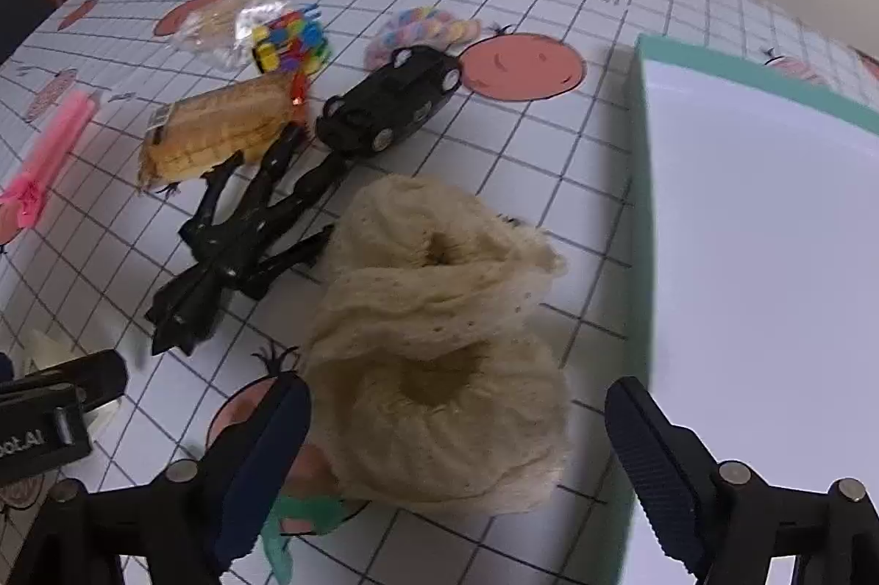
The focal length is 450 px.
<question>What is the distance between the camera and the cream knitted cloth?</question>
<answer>About 123 millimeters</answer>
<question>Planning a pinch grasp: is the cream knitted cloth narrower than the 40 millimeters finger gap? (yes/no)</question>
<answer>No</answer>
